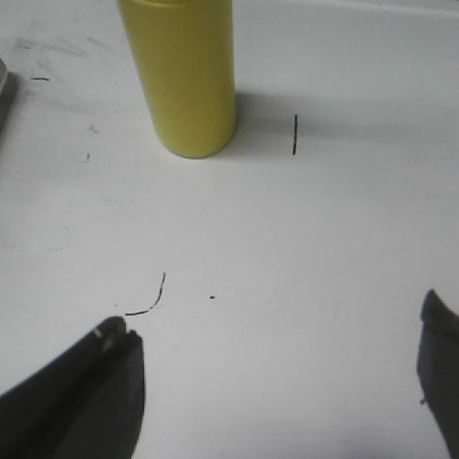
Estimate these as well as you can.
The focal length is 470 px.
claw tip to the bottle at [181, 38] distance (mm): 186
